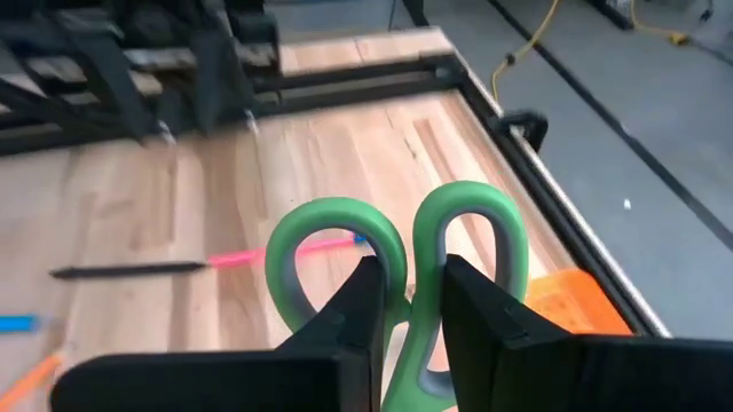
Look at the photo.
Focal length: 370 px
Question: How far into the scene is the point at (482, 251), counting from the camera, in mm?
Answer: Its depth is about 397 millimeters.

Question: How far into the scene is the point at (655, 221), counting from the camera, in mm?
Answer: Its depth is about 1557 millimeters.

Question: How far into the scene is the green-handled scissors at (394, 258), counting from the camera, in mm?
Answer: Its depth is about 99 millimeters.

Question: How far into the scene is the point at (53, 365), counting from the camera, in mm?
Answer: Its depth is about 311 millimeters.

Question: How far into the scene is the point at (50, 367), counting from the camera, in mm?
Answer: Its depth is about 310 millimeters.

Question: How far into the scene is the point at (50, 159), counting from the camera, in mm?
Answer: Its depth is about 459 millimeters.

